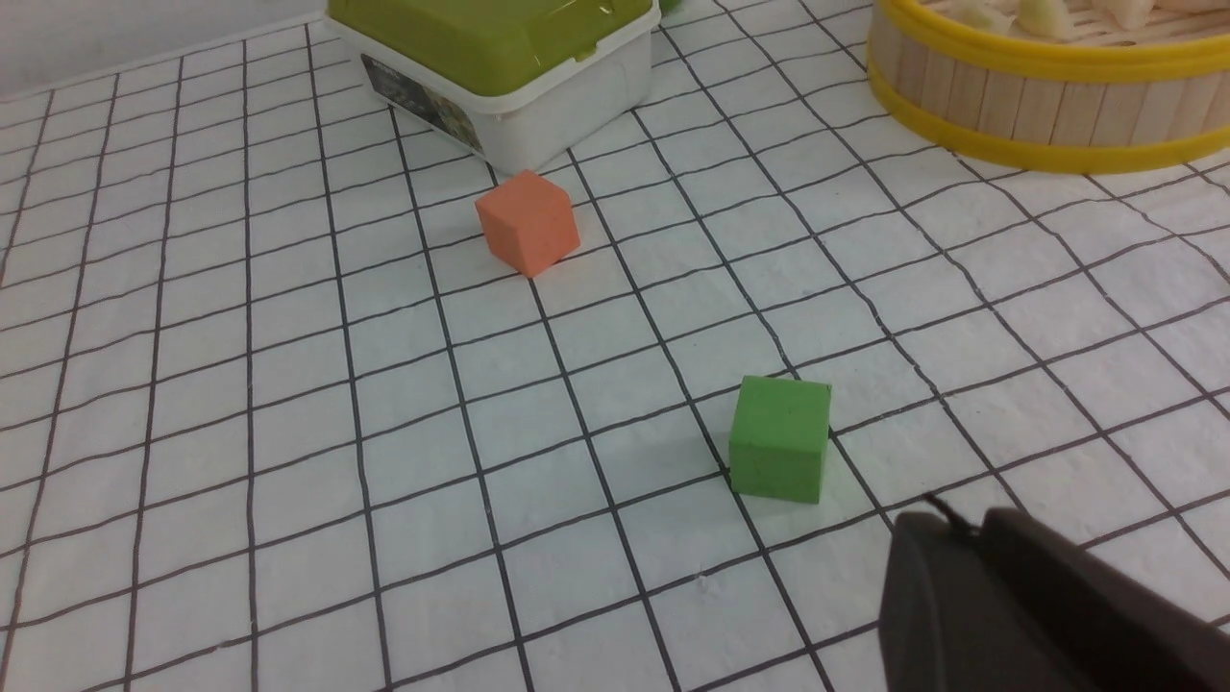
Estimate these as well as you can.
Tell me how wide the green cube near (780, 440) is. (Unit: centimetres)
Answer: 3.6 cm
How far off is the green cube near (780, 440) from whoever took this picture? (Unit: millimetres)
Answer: 322 mm
